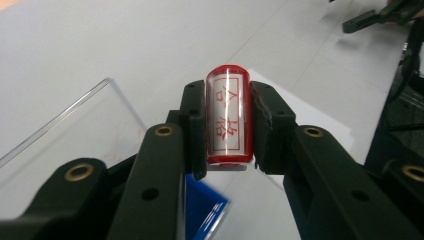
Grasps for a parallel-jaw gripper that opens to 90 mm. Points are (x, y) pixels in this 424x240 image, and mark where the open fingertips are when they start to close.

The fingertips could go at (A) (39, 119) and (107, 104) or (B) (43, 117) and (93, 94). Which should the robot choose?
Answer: A

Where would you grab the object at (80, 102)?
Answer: [[36, 126], [107, 97]]

